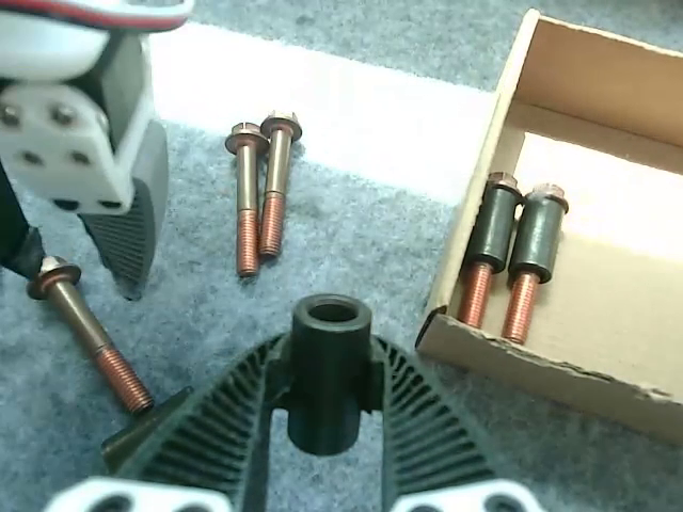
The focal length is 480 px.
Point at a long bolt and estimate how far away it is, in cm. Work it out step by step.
Location: (281, 127)
Edge pixels: (280, 251), (281, 113)
Span in the image = sqrt((281 - 280)^2 + (251 - 113)^2) = 138 px
Real span: about 6.6 cm
Depth = focal length * real span / span in the image = 480 * 6.6 / 138 = 23.0 cm
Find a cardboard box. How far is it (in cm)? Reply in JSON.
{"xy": [587, 120], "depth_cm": 25.1}
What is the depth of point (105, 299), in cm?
20.0
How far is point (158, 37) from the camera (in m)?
0.269
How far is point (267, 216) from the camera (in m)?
0.212
